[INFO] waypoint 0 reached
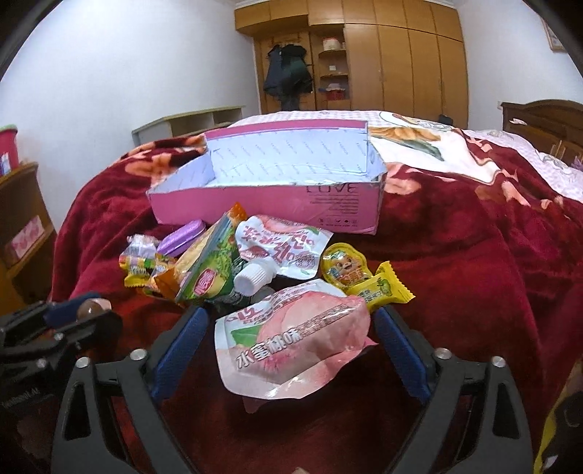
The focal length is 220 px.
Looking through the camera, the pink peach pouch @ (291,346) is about 88mm away.
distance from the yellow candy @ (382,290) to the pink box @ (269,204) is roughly 124mm
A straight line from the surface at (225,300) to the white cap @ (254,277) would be 25mm long.
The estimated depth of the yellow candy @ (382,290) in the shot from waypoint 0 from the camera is 134mm.
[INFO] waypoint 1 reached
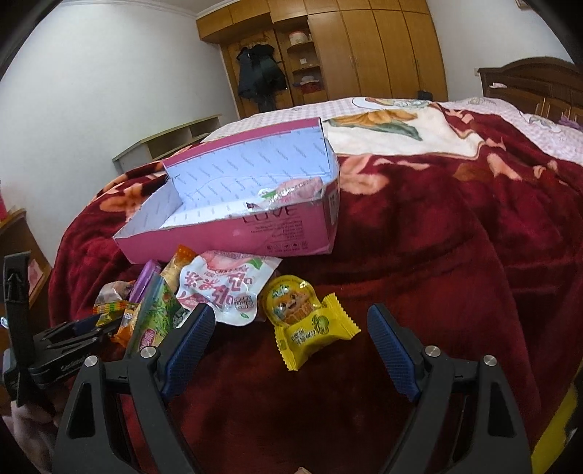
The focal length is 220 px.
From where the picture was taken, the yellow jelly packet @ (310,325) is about 123mm away.
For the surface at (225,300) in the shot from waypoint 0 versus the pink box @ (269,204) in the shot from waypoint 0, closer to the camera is the surface at (225,300) in the shot from waypoint 0.
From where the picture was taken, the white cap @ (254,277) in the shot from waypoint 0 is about 130mm away.
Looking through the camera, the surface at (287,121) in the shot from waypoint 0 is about 300mm away.
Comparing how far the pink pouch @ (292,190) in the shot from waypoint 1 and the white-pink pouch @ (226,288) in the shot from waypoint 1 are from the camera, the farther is the pink pouch.
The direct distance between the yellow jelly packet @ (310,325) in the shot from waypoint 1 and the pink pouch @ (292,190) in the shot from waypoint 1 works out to 130mm.
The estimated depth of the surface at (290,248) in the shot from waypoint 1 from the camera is 187mm.
